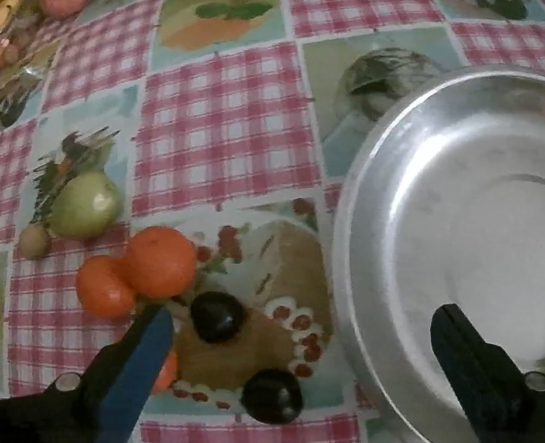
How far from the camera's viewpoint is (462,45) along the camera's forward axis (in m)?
0.213

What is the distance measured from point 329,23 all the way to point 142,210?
0.190 m

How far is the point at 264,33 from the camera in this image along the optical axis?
0.813 feet

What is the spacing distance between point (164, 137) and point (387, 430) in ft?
0.724

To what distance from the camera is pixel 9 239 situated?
0.235 meters

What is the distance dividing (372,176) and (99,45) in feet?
0.942

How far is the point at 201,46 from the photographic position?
25.5cm

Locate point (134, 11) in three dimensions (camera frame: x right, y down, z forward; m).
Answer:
(-0.141, -0.206, 0.295)

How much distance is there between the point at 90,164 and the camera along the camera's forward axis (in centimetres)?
23.8

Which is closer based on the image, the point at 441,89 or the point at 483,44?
the point at 441,89

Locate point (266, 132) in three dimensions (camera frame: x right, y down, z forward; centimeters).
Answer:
(-0.4, -5.5, 21.7)

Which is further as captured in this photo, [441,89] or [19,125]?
[19,125]

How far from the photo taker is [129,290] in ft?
0.588

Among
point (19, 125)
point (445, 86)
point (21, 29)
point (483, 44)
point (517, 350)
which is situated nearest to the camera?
point (517, 350)

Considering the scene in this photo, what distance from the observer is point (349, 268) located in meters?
0.150

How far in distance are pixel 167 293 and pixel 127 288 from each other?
2.4cm

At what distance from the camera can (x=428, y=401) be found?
13.9 centimetres

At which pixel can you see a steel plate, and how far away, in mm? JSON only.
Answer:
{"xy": [506, 218], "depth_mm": 170}
